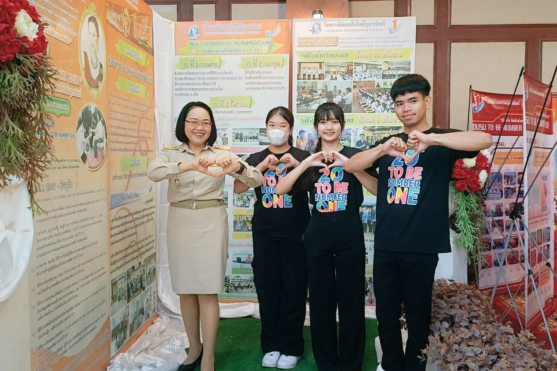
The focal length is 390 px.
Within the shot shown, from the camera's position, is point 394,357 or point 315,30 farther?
point 315,30

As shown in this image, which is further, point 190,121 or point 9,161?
point 190,121

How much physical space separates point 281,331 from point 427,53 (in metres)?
3.37

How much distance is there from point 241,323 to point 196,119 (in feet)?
6.27

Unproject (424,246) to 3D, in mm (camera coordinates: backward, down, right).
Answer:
(-2021, 313, 757)

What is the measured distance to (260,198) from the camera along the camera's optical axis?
2504mm

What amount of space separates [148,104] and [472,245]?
293 centimetres

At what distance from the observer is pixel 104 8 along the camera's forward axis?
2.46 metres

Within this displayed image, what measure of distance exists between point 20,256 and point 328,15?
11.6 feet

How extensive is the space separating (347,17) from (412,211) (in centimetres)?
255

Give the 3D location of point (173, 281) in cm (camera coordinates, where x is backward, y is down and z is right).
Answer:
(-233, 57, -63)

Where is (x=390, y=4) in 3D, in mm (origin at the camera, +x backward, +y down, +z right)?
(-4270, -1974, 1227)

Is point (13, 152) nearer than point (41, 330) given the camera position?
Yes

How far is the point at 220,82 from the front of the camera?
3.73 meters

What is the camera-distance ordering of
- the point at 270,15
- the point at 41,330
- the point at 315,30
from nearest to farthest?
the point at 41,330, the point at 315,30, the point at 270,15

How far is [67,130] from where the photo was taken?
2.03m

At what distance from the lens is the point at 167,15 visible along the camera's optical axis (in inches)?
172

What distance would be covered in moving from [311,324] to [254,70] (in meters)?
2.40

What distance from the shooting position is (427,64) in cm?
430

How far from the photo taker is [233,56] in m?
3.71

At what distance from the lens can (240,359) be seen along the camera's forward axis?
2672 millimetres

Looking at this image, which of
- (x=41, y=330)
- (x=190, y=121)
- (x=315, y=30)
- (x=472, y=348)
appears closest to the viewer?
(x=472, y=348)

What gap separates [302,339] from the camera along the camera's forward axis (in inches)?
103
